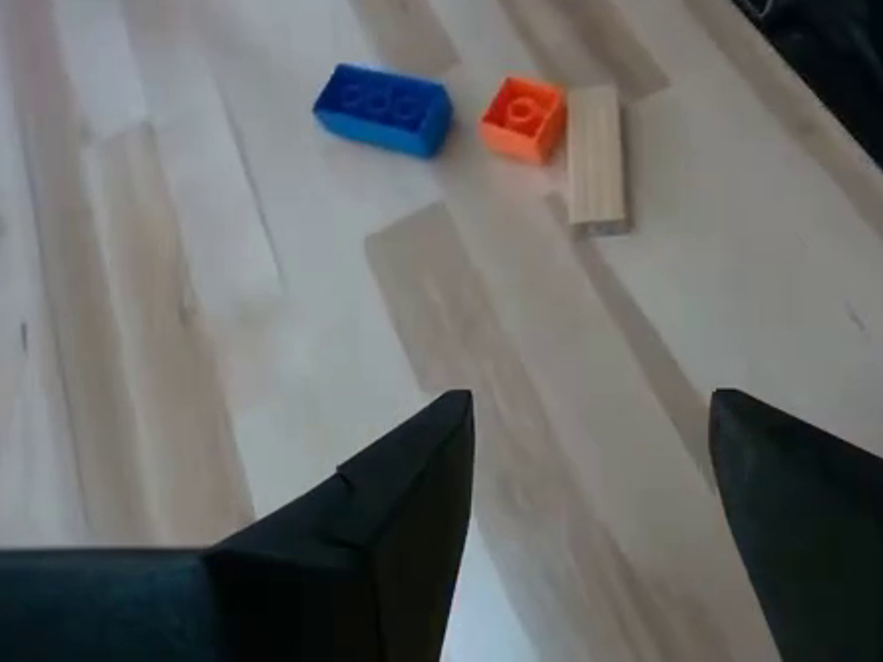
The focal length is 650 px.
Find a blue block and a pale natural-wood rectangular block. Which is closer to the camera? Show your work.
Blue block: at (380, 108), depth ≈ 33.1 cm
Pale natural-wood rectangular block: at (597, 187), depth ≈ 29.6 cm
Depths: 29.6 < 33.1
Answer: pale natural-wood rectangular block
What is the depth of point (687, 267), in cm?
29.1
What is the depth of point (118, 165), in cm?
36.6
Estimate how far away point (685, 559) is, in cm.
24.6
